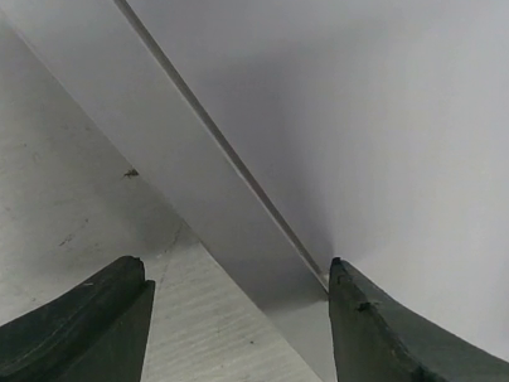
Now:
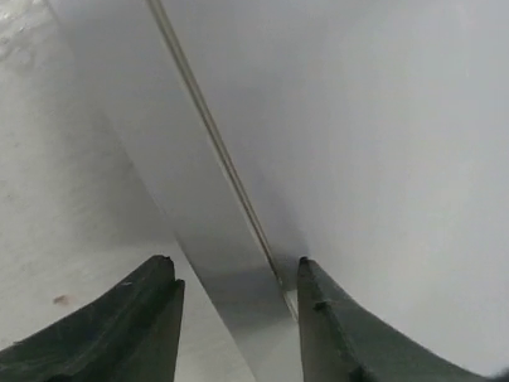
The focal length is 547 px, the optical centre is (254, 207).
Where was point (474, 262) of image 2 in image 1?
[182, 372]
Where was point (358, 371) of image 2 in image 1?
on the gripper
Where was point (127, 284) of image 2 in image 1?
on the gripper
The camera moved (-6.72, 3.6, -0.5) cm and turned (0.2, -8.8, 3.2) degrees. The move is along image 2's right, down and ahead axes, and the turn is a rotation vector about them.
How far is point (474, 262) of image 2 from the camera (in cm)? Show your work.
In image 1: (182, 372)
Lens distortion: small
Without the rotation = (182, 372) rotated by (-0.2, 8.8, -3.2) degrees = (276, 374)
Parallax in x = 276 - 474 = -198 px
Pixels from centre = 276 - 254 = 22 px
Depth = (focal length × move right - pixels from centre × move ahead) / parallax = (547 × (-6.72) - 22 × (-0.5)) / (-198) = (-3675.84 - (-11)) / (-198) = -3664.84 / (-198) = 18.5 cm
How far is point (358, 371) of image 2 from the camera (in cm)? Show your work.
In image 1: it moves with the camera, so can't triangulate
Depth by eye ≈ 7.3 cm
